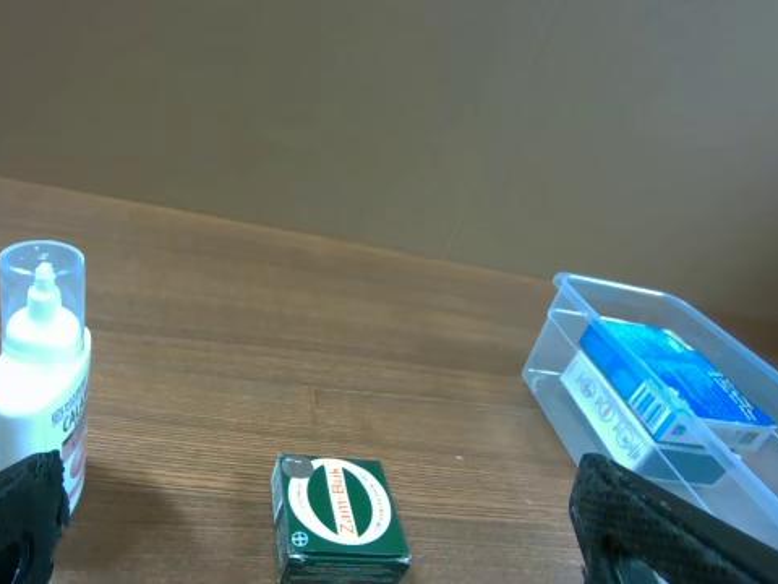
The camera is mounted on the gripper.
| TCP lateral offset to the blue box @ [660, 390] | right by 225 mm |
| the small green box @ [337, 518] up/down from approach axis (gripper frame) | down by 143 mm |
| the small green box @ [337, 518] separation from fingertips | 183 mm |
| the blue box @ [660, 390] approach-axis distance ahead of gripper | 213 mm |
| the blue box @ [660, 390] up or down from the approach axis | down |
